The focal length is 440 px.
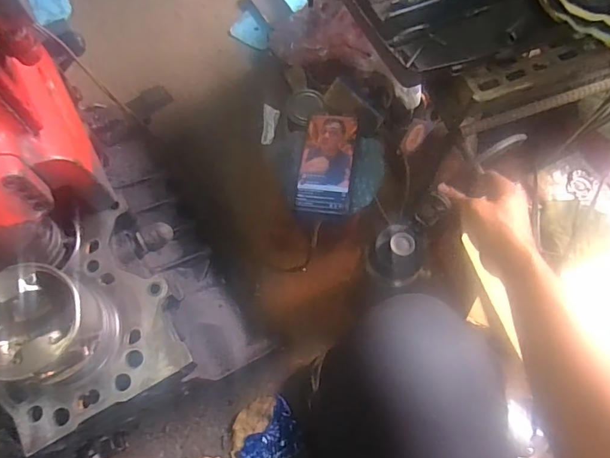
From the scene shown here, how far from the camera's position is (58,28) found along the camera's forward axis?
542mm

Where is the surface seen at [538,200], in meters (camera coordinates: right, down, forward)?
(0.334, -0.040, 0.634)

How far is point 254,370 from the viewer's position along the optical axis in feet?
2.311

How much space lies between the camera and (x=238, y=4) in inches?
39.89

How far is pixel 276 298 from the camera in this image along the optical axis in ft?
2.498

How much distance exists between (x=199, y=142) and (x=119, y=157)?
149mm

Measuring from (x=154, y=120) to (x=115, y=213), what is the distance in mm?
337

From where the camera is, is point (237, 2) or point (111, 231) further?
point (237, 2)

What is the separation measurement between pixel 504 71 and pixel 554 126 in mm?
413

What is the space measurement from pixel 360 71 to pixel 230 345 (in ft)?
1.830

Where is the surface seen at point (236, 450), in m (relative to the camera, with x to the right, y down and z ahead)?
(-0.106, 0.339, 0.657)

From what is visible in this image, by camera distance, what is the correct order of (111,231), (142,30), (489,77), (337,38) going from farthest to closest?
(142,30)
(337,38)
(489,77)
(111,231)

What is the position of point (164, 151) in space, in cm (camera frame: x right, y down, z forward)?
(-24.3, -13.2, 76.3)

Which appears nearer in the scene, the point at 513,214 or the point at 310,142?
the point at 513,214

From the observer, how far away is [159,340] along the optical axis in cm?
41.2

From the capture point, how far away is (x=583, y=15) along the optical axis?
480 mm

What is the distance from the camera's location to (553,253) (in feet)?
1.948

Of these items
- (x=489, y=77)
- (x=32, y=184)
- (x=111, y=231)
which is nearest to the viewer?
(x=32, y=184)

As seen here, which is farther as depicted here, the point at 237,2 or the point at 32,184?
the point at 237,2

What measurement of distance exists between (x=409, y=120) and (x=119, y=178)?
528mm

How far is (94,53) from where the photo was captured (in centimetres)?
94.3

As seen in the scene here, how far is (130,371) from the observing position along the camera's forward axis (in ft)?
1.316

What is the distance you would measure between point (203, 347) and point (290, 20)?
63.5cm
